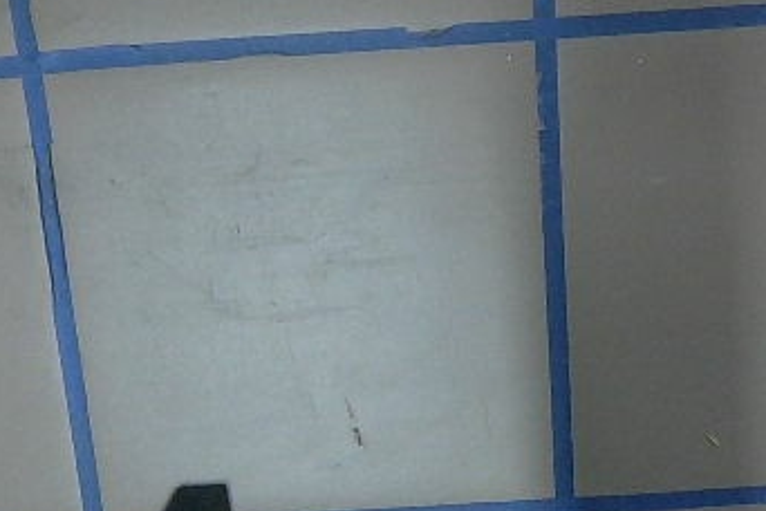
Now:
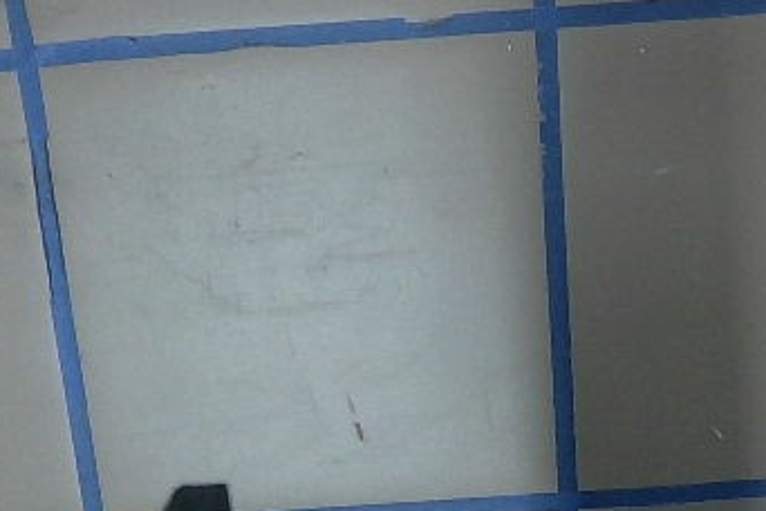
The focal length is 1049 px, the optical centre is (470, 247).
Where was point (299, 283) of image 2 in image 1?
[299, 289]
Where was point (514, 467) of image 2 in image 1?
[511, 472]
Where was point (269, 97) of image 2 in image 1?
[272, 104]
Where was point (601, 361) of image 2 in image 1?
[598, 368]
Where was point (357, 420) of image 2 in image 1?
[356, 425]
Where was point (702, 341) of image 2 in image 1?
[698, 349]
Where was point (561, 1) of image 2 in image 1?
[560, 11]
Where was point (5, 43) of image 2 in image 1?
[10, 50]
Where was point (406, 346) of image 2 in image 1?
[405, 352]
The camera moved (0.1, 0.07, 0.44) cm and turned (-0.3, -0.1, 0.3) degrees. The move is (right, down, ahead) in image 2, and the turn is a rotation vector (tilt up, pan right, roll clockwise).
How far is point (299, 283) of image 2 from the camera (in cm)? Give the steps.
Match in image 1: (299, 289)
Lens distortion: small
Corrected for the turn = (299, 289) rotated by (0.3, 0.1, -0.3) degrees = (301, 284)
Shift in x = 301 − 299 = 2 px, too small to triangulate
Depth by eye ≈ 50.4 cm
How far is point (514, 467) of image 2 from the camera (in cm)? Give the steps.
Match in image 1: (511, 472)
Lens distortion: small
Corrected for the turn = (511, 472) rotated by (0.3, 0.1, -0.3) degrees = (514, 466)
Shift in y = 466 − 467 = -1 px, too small to triangulate
Depth by eye ≈ 52.5 cm
